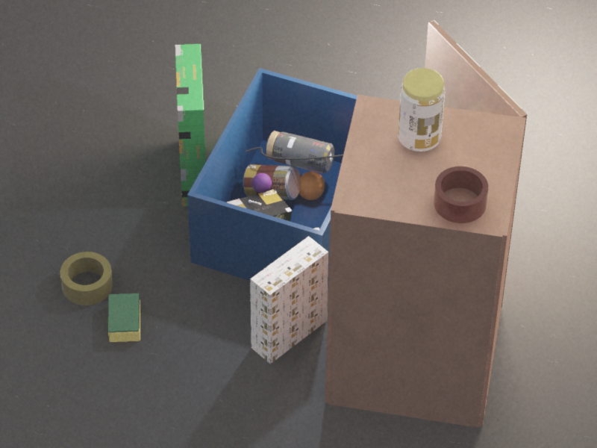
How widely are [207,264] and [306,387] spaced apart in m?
0.382

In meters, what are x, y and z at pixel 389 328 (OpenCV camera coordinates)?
(0.177, 0.201, 4.026)

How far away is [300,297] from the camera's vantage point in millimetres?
4245

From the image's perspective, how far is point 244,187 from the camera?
455.5 centimetres

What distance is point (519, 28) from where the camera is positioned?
4.977 metres

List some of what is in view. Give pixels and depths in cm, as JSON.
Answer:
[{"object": "jar", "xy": [300, 149], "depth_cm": 450.6}, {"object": "can", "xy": [279, 178], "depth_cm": 451.8}]

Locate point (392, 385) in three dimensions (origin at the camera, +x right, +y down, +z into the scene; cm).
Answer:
(18.9, 32.3, 416.4)

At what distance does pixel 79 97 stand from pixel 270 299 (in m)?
0.913

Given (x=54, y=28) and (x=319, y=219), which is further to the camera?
(x=54, y=28)

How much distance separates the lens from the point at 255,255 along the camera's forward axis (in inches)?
172.89

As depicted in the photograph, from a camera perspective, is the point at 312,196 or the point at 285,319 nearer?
the point at 285,319

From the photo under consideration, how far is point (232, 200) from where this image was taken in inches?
181.42

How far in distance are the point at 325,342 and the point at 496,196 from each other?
679mm

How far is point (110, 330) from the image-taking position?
14.184 ft

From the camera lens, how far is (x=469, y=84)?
4087 millimetres

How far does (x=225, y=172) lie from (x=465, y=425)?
776 millimetres

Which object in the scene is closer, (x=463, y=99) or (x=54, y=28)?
(x=463, y=99)

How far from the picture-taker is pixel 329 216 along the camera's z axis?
14.084 feet
